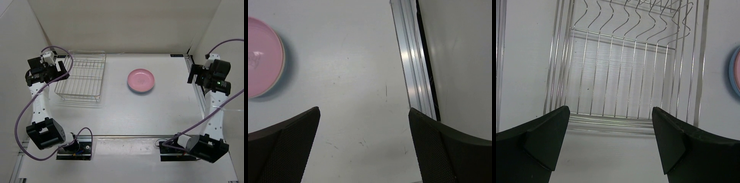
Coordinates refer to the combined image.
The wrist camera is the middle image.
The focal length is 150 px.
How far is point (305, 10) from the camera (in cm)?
41.4
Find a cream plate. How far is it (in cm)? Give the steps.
Pixel: (282, 63)
Endpoints: (266, 24), (266, 91)
Apparent size = 91 - 24 = 67 px
Real size ≈ 17.0 cm
Distance = focal length × real size / apparent size = 150 × 17.0 / 67 = 38.1 cm
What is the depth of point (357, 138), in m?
0.402
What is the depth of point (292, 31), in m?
0.411
